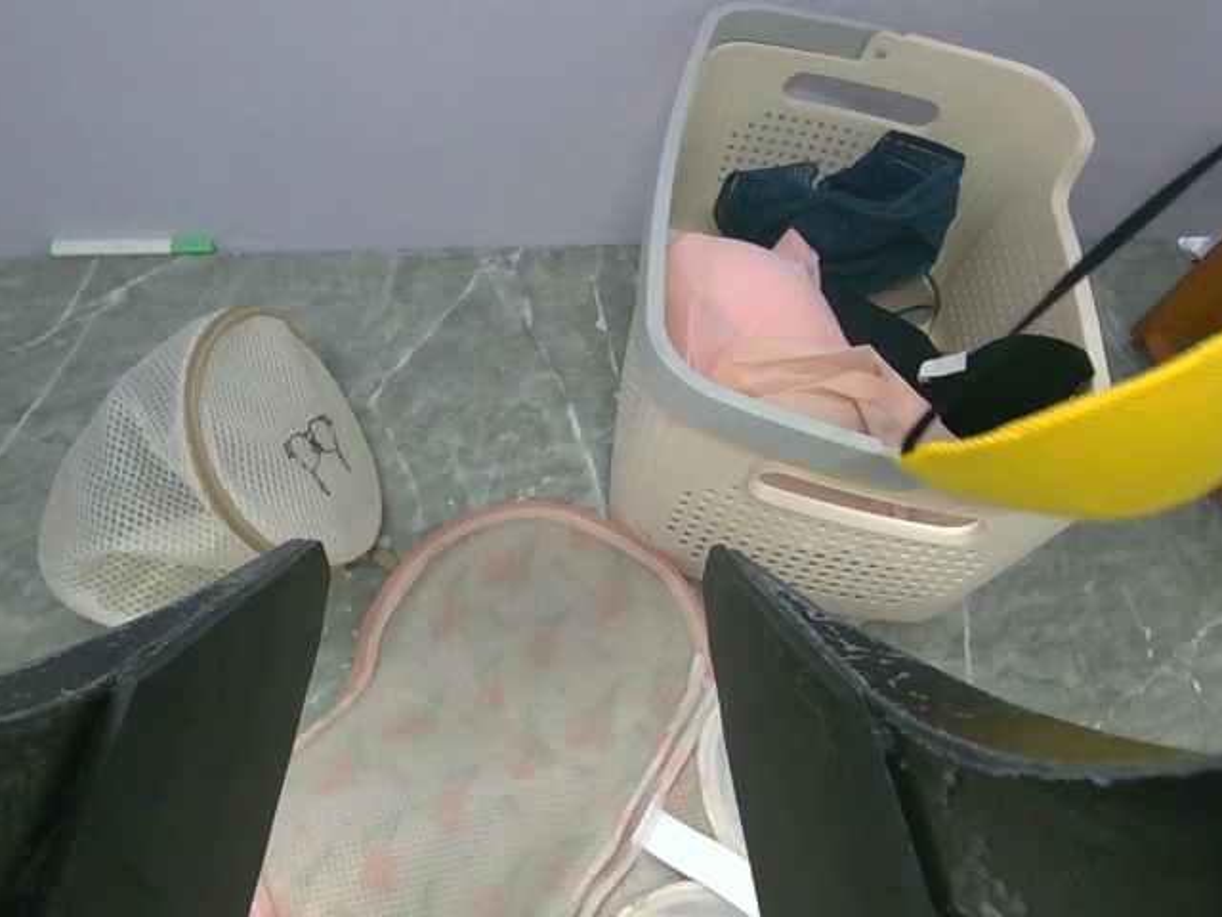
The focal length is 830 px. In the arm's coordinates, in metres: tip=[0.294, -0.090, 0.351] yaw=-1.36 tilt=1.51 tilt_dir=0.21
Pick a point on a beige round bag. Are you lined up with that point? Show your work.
Beige round bag: at (218, 459)
Spot straight below the gripper: (463, 868)
Gap right in the image ~ -0.137 m
Gap up in the image ~ 0.167 m
Image right, in the arm's axes = (cos(yaw), sin(yaw)) = (cos(-1.36), sin(-1.36)) = (0.209, -0.978)
Image up, in the arm's axes = (-sin(yaw), cos(yaw)) = (0.978, 0.209)
Move = gap right * image right + gap up * image up = -0.137 * (0.209, -0.978) + 0.167 * (0.978, 0.209) = (0.135, 0.169) m
Goal = tip + move = (0.294, -0.090) + (0.135, 0.169) = (0.429, 0.079) m
Distance to move = sqrt(0.135**2 + 0.169**2) = 0.216 m
Lined up (within 0.02 m)? 0.216 >= 0.02, so no
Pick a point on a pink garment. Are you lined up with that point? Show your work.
Pink garment: at (755, 318)
Spot straight below the gripper: (463, 868)
Gap right in the image ~ 0.149 m
Gap up in the image ~ 0.285 m
Image right, in the arm's axes = (cos(yaw), sin(yaw)) = (cos(-1.36), sin(-1.36)) = (0.209, -0.978)
Image up, in the arm's axes = (-sin(yaw), cos(yaw)) = (0.978, 0.209)
Move = gap right * image right + gap up * image up = 0.149 * (0.209, -0.978) + 0.285 * (0.978, 0.209) = (0.310, -0.086) m
Goal = tip + move = (0.294, -0.090) + (0.310, -0.086) = (0.604, -0.176) m
Distance to move = sqrt(0.310**2 + (-0.086)**2) = 0.322 m
Lined up (within 0.02 m)? 0.322 >= 0.02, so no
